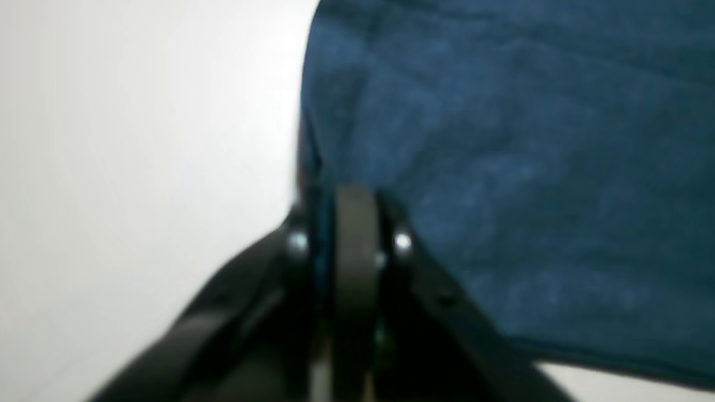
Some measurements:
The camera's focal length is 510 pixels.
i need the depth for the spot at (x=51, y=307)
Roughly 4.5 in from the viewpoint.
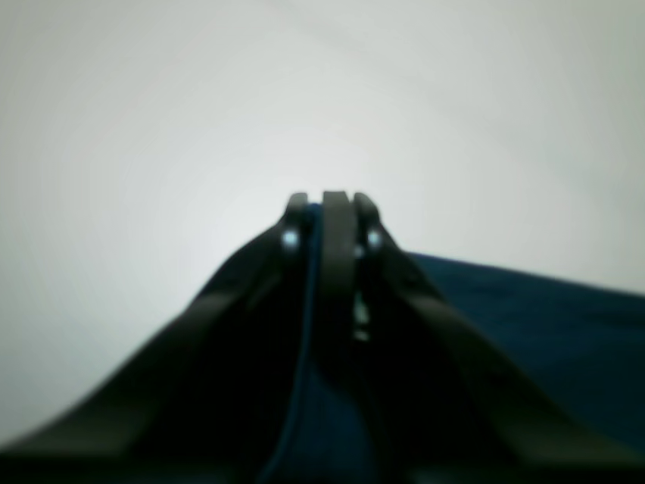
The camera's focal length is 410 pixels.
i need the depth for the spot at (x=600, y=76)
Roughly 8.8 in from the viewpoint.
